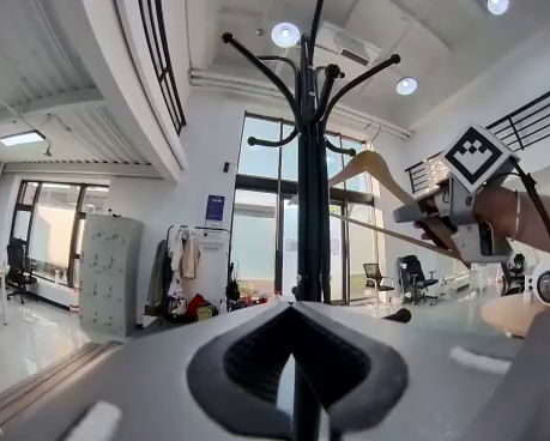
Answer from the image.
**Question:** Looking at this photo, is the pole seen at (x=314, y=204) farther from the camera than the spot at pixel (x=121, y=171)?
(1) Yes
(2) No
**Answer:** (2) No

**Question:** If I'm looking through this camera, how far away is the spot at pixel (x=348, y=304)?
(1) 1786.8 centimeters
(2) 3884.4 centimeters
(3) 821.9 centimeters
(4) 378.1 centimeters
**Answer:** (4) 378.1 centimeters

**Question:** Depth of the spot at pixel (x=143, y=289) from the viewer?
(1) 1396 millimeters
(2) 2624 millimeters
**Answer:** (2) 2624 millimeters

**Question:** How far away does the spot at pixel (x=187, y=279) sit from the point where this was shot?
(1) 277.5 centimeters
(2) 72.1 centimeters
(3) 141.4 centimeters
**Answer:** (1) 277.5 centimeters

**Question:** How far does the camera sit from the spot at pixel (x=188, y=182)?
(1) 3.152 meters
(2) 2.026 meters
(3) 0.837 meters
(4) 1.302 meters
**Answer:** (1) 3.152 meters

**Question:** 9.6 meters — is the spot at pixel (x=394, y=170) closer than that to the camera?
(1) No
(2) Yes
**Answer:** (2) Yes

